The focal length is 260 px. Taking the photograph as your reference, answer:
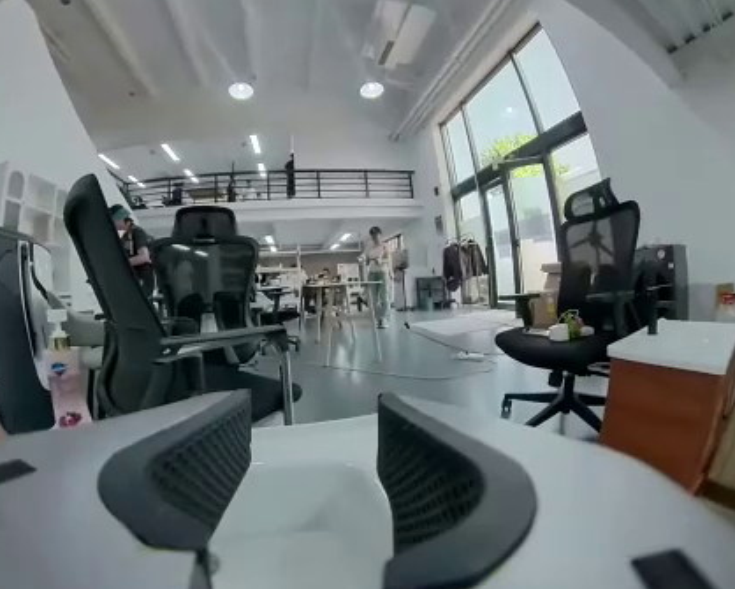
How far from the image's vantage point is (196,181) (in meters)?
5.524

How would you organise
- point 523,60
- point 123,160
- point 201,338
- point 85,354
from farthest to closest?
point 123,160 → point 523,60 → point 85,354 → point 201,338

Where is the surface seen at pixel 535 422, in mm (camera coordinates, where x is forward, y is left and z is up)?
(1048, -734, -554)

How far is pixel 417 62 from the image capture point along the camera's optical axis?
435.6 cm

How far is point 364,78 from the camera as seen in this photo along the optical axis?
16.268 ft

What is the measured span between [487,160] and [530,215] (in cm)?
151.3

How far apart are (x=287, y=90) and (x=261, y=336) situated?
7096 mm

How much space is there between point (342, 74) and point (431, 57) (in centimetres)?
202.1

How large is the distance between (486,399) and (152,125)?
795.5 cm

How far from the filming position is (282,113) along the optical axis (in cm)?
544.6

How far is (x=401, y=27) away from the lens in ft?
10.883

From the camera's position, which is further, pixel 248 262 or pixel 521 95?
pixel 521 95

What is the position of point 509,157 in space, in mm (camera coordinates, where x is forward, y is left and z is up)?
(4109, -2526, 2279)

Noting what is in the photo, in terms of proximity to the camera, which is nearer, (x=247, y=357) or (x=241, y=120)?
(x=247, y=357)

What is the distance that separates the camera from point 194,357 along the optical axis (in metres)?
0.357

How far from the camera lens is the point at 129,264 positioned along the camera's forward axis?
0.361 metres

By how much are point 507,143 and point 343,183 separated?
3.721 metres

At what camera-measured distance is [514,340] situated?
1195mm

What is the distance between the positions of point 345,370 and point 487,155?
4.712 metres

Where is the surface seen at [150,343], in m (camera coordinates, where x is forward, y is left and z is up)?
(0.421, 0.425, -0.110)

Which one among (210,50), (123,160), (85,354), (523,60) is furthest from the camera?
(123,160)

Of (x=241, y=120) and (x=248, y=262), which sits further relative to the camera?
(x=241, y=120)

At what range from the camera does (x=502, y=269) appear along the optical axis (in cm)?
471.9
